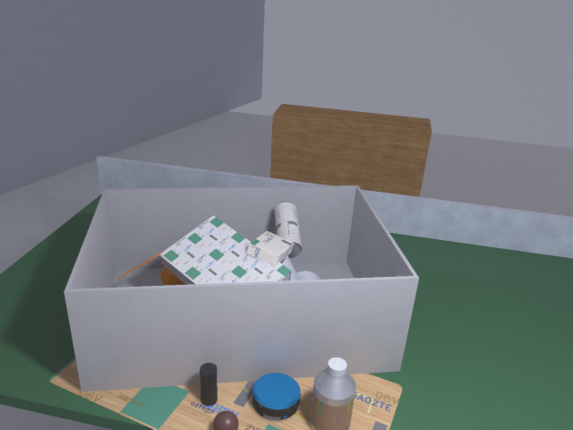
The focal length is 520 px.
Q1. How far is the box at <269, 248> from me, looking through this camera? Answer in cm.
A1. The camera is 102.8 centimeters from the box at <269, 248>.

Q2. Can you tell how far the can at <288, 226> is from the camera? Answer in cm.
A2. Around 114.6 centimeters.

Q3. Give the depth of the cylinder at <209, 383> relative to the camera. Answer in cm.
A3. Somewhere near 88.8 centimeters.

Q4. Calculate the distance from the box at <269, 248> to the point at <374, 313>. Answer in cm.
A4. Somewhere around 24.0 centimeters.

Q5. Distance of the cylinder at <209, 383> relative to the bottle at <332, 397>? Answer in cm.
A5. It comes to 21.8 centimeters.

